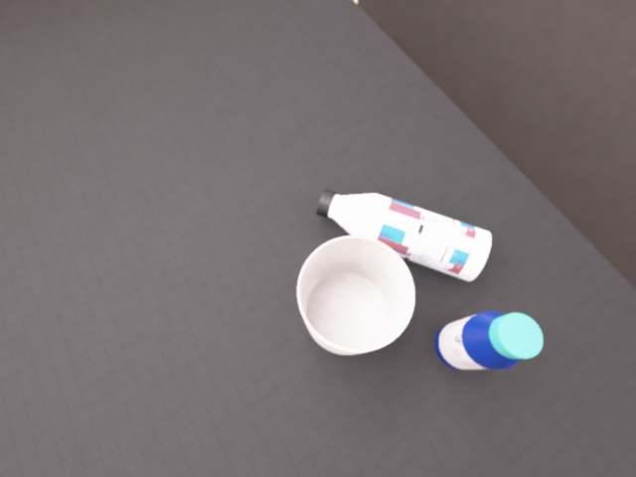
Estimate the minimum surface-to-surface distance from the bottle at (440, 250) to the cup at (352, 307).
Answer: 2.7 centimeters.
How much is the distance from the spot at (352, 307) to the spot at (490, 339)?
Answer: 13.9 centimeters.
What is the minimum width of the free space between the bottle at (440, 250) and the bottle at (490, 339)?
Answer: 4.1 centimeters.
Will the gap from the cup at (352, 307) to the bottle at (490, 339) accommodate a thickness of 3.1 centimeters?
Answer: Yes.
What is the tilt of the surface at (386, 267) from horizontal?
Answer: 89°.
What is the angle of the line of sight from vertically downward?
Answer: 22°.
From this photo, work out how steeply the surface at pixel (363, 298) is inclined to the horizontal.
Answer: 0°.
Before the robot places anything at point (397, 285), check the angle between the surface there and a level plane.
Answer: 89°.
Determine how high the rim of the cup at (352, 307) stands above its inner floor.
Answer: 9.8 centimeters.
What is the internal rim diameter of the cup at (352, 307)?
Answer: 8.7 centimeters.
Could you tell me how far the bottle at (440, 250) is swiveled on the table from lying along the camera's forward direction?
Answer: 68°.
